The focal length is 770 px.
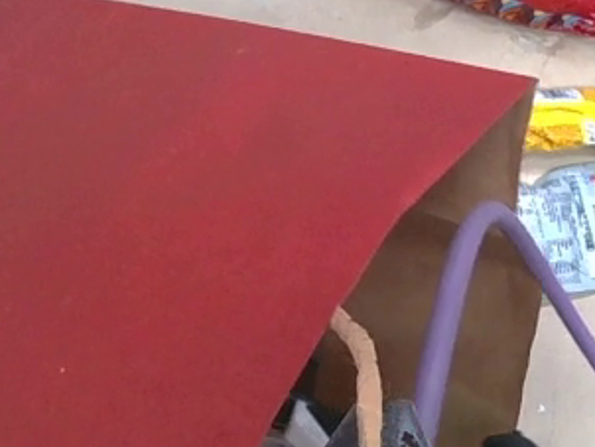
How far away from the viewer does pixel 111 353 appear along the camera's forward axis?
0.200 meters

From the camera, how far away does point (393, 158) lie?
0.199 metres

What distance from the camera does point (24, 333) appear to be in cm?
21.2

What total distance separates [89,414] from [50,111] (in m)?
0.102

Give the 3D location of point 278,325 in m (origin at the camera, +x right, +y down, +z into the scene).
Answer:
(-0.004, 0.025, 0.187)

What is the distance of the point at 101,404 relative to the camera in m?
0.194

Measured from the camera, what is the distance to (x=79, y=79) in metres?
0.256

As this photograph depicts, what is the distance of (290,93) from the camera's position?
0.224 meters

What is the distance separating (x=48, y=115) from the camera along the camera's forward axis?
0.251 m

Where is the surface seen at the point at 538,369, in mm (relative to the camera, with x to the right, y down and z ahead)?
(161, 97, 492)

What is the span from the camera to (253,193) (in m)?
0.209

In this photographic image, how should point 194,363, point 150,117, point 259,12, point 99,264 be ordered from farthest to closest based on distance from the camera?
point 259,12 > point 150,117 > point 99,264 > point 194,363

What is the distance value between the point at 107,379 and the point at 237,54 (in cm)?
10.3

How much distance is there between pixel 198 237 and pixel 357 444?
10.6 centimetres

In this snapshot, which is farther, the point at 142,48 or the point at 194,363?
the point at 142,48

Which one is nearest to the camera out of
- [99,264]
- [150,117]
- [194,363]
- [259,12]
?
[194,363]

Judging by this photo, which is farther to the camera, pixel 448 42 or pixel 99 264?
pixel 448 42

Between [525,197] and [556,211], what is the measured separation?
0.085 feet

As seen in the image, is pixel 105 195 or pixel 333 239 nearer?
pixel 333 239

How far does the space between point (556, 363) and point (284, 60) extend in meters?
0.349

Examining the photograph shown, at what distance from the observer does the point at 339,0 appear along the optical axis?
20.16 inches

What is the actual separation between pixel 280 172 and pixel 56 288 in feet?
0.221

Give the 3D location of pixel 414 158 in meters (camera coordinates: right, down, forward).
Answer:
(0.030, -0.017, 0.196)
